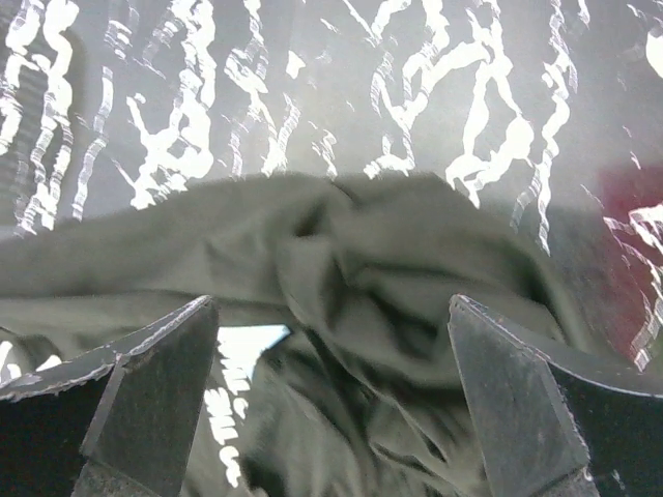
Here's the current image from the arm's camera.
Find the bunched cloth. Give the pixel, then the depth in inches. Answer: (394, 311), 9.3 inches
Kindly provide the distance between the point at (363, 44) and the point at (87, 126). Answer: The distance is about 8.9 inches.
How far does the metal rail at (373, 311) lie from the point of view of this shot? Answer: No metal rail in view, so I can't say.
